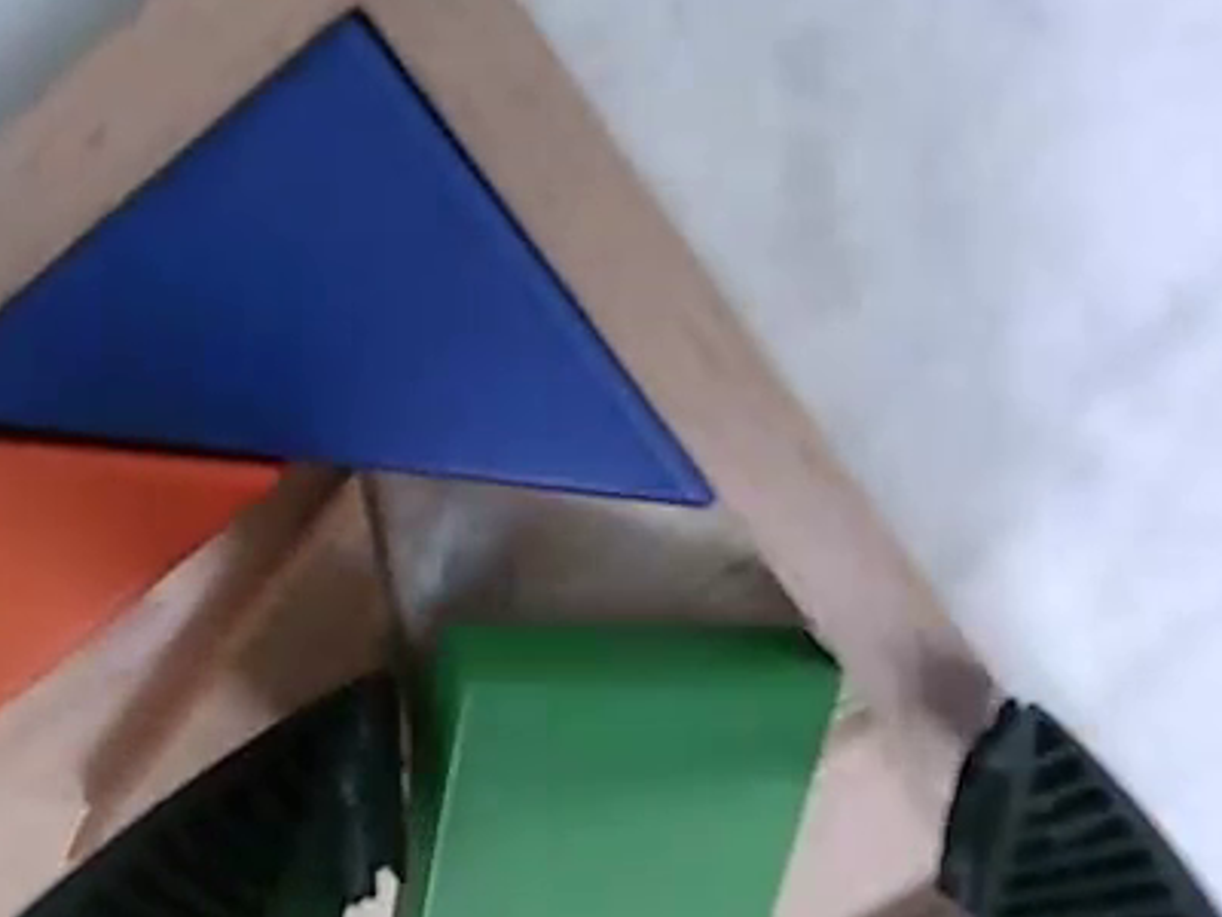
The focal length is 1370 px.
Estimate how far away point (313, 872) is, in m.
0.107
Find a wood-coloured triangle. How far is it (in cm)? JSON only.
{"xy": [273, 637], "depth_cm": 12.8}
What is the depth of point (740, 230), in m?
0.115
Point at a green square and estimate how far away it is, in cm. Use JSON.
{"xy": [609, 808], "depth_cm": 12.4}
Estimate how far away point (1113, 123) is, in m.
0.111
